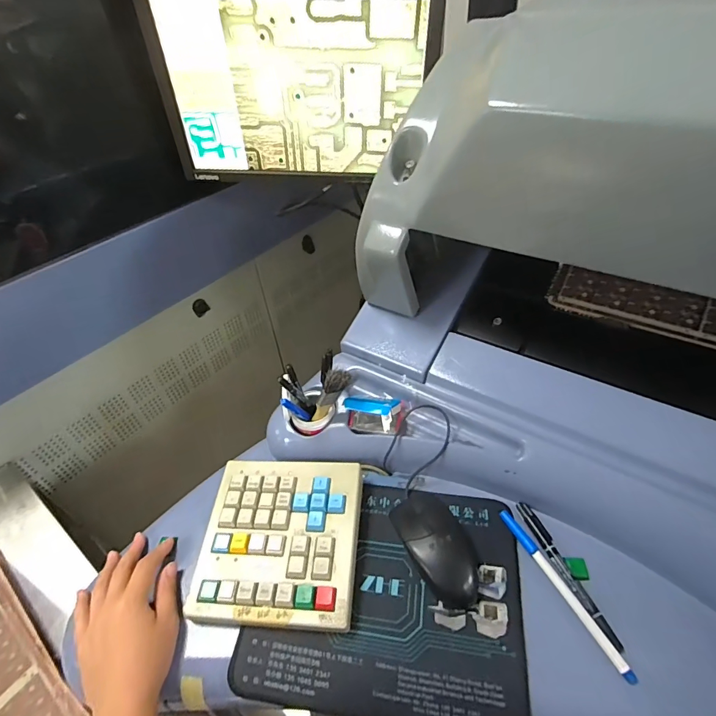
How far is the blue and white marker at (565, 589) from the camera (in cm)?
39.3
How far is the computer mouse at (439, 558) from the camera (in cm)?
41.7
